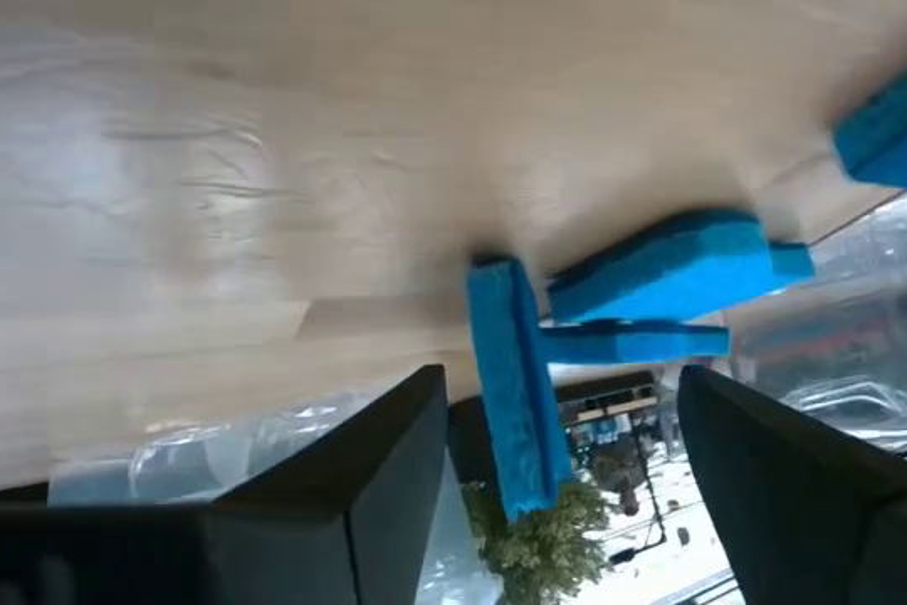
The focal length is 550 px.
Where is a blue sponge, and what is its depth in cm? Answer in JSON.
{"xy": [699, 263], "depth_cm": 16.8}
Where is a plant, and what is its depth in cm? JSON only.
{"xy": [540, 552], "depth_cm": 46.3}
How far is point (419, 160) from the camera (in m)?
0.101
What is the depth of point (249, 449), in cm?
31.7
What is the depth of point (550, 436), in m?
0.139
